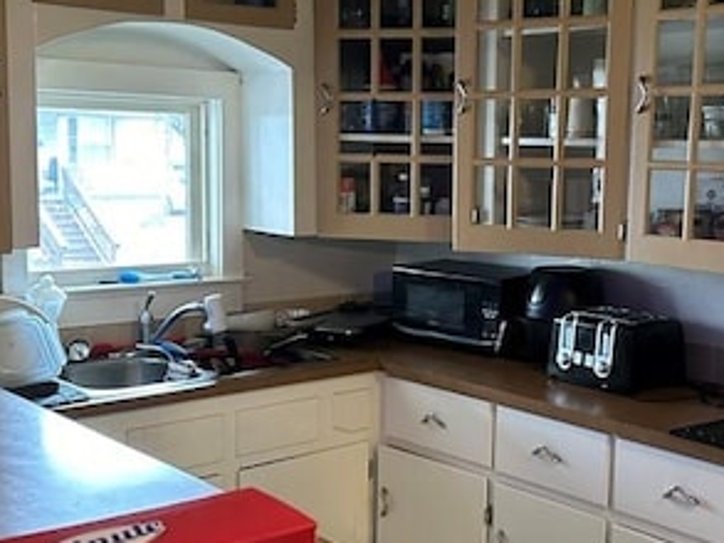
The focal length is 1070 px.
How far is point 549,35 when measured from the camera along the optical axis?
3.03m

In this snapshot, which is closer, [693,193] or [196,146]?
[693,193]

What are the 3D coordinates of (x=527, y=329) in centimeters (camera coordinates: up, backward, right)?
(-17, -317, 50)

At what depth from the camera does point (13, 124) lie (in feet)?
9.20

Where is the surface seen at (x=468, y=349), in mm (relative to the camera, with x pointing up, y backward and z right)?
(-241, -3285, 330)

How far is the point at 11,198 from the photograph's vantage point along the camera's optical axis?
111 inches

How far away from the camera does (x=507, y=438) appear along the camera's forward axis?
2.82 m

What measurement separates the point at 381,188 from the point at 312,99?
35cm

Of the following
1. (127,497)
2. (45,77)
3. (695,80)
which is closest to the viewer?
(127,497)

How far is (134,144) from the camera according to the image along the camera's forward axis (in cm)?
350

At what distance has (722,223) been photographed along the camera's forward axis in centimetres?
264

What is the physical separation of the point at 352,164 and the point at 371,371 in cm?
68

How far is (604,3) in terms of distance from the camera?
287 centimetres

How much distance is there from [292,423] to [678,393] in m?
1.06

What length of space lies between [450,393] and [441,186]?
70 centimetres

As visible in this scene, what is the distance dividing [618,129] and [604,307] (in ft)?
1.92

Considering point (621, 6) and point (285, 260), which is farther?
point (285, 260)

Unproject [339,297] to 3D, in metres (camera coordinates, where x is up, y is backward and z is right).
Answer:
(-0.09, -3.82, -0.08)

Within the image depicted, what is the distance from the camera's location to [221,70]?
356 centimetres

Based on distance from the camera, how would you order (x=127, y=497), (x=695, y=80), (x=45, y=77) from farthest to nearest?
(x=45, y=77) → (x=695, y=80) → (x=127, y=497)

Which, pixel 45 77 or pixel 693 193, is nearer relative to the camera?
pixel 693 193

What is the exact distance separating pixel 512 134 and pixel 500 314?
0.54m

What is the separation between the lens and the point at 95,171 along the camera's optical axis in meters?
3.42
